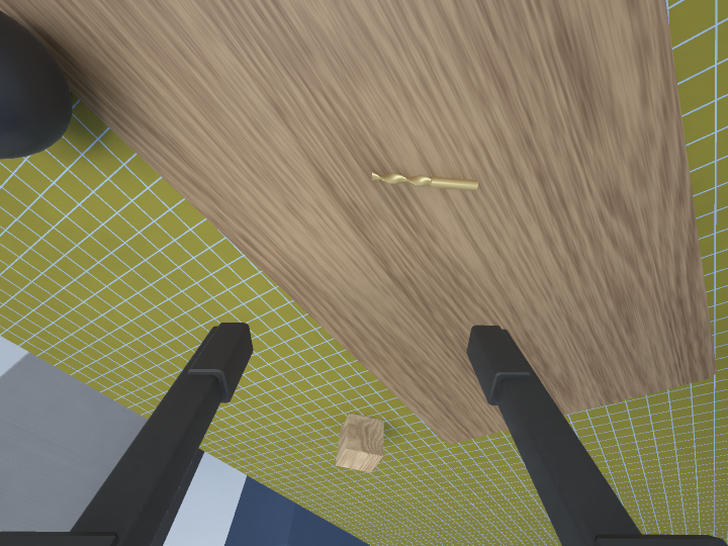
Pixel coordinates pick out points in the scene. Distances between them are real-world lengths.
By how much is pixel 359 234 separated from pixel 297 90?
0.09 m

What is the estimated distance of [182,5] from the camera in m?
0.15

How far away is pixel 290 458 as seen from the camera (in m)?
0.43

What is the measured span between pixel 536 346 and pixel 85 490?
1629 millimetres

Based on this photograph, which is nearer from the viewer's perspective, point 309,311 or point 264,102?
point 264,102

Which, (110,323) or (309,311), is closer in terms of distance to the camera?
(309,311)

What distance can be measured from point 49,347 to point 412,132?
0.40m

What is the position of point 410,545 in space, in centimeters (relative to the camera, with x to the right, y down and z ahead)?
(9.1, 54.0, 62.6)

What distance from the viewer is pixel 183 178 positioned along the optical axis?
7.82 inches

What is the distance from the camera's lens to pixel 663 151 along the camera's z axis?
17.3cm

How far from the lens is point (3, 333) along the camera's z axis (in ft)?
1.00

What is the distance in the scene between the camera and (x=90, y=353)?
0.32 m

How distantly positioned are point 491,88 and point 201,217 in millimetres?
194

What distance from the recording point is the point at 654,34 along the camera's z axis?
0.14 meters

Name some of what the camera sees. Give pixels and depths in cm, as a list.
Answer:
- cube (360, 443): 32.8 cm

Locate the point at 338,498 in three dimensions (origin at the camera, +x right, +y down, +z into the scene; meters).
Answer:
(-0.041, 0.361, 0.505)

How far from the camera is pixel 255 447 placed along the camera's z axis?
0.42 metres

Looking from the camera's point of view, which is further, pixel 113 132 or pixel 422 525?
pixel 422 525
